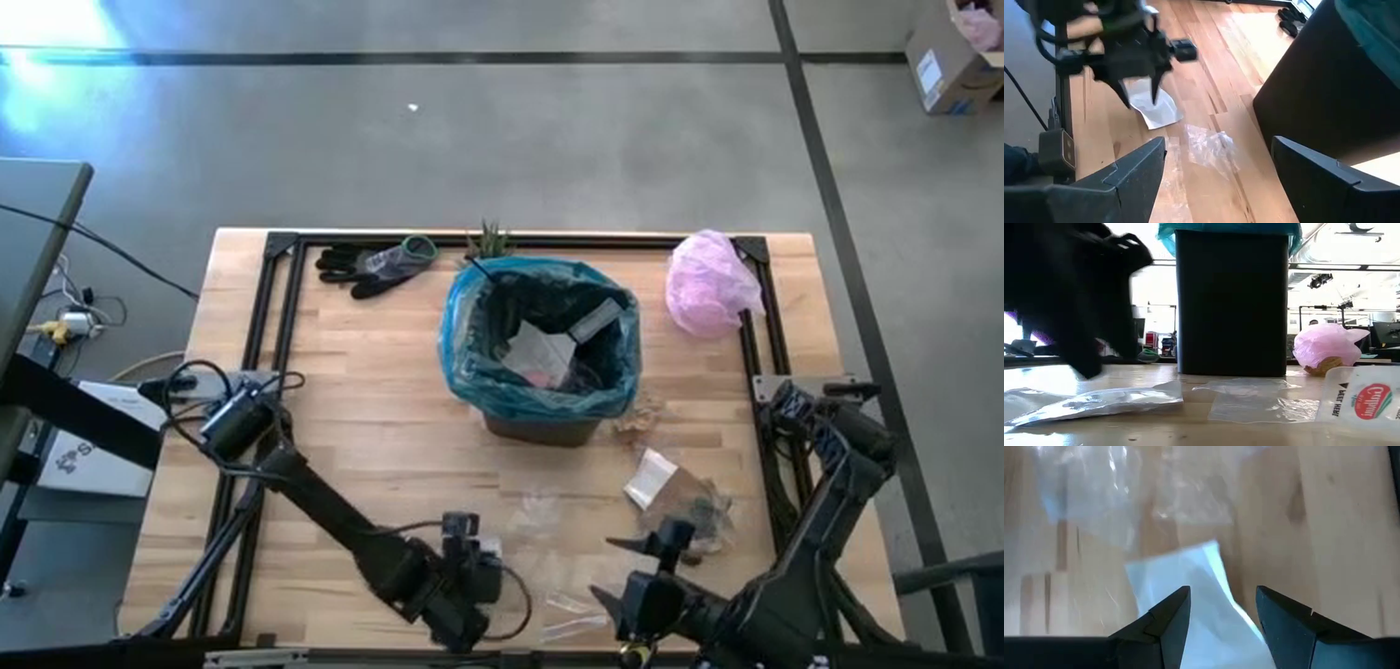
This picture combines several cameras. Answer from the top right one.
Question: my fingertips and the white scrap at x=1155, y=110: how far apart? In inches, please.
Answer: 10.7

